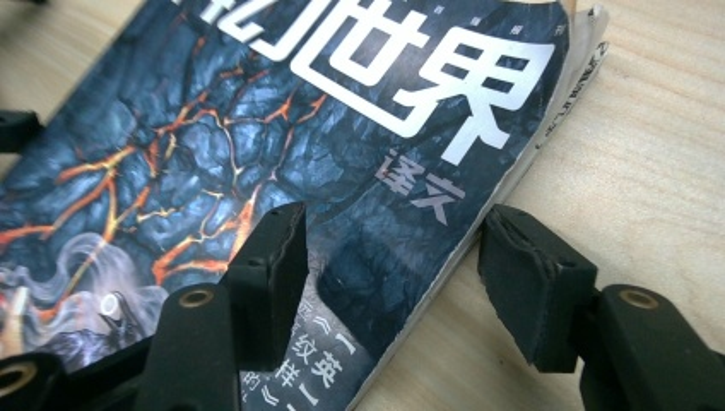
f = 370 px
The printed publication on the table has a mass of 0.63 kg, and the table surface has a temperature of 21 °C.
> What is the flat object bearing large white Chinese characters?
A magazine or paperback book
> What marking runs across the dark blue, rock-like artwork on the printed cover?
Glowing orange, branching cracks run across the artwork.
> The spot at column 354, row 177 or the spot at column 585, row 315, which one's closer? Answer in JSON.
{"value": "spot at column 585, row 315"}
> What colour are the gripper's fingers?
Black
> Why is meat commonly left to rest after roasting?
Resting allows the juices to redistribute, so that less liquid is lost when the meat is carved.
> Depth of the magazine at column 282, row 129 from the viewer (cm)? Answer in JSON.
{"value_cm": 13.3}
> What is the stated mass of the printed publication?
0.63 kg
